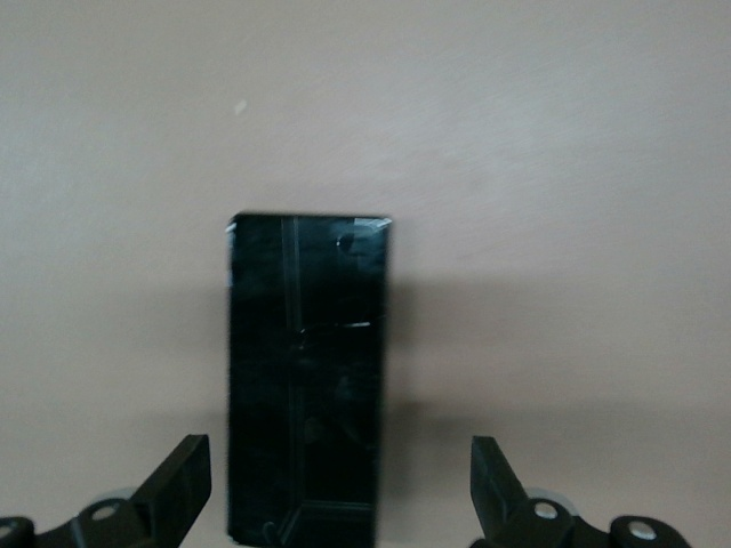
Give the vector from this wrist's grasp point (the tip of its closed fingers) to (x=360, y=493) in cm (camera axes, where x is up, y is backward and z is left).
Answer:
(-2.8, -2.0, -0.7)

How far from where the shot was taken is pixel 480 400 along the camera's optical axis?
201 mm

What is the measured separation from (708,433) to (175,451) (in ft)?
0.71

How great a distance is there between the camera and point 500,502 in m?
0.12

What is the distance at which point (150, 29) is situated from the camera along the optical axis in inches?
7.65

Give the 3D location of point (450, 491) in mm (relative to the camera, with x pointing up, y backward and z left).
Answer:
(-100, -207, -38)

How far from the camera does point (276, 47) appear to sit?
0.625 feet

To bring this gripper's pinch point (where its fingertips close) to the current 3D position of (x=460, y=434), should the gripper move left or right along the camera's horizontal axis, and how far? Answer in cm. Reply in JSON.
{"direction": "right", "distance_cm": 5.3}

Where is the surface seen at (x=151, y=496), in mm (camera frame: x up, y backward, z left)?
(-57, -114, 57)

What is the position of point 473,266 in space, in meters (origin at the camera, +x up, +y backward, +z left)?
(0.005, -0.195, -0.046)

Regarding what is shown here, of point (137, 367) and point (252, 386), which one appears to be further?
point (137, 367)

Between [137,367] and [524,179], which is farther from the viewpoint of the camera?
[137,367]

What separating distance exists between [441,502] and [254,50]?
22.2cm

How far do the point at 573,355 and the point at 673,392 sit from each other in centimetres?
4.6

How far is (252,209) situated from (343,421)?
101 millimetres

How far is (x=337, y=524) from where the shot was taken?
186 millimetres

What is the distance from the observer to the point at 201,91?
19.6cm

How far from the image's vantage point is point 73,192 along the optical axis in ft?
0.68

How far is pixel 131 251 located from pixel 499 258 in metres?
0.17

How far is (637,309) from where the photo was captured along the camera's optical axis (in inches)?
7.48

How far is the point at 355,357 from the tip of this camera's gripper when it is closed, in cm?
3.4

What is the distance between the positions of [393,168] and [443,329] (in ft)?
0.24

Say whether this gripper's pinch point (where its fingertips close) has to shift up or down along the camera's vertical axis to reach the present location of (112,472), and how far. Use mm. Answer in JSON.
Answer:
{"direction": "down", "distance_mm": 35}

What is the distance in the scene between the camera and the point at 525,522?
10.0cm
